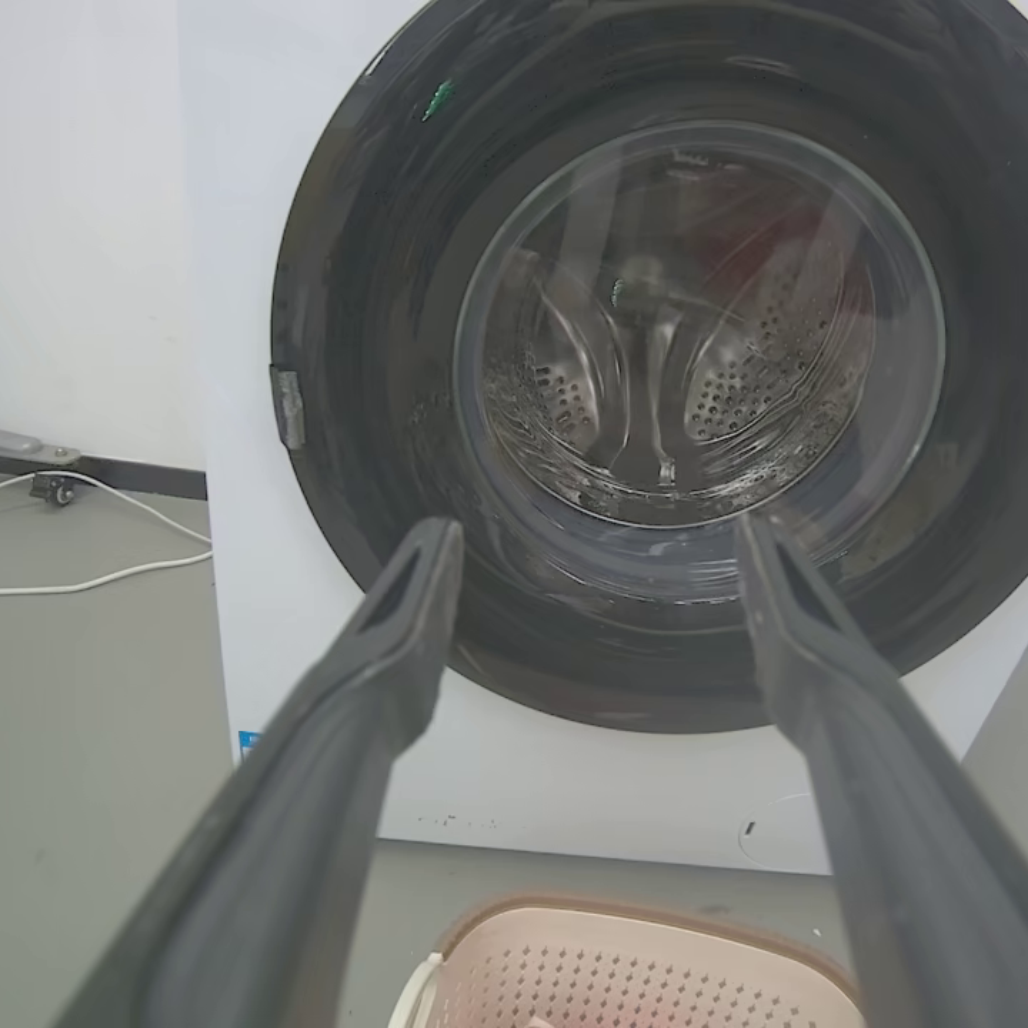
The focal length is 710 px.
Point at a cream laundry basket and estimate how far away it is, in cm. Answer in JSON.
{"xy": [550, 961], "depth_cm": 49.5}
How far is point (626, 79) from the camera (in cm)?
34.4
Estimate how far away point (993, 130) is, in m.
0.34
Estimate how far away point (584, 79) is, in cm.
34.1
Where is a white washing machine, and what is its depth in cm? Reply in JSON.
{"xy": [664, 266], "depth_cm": 43.9}
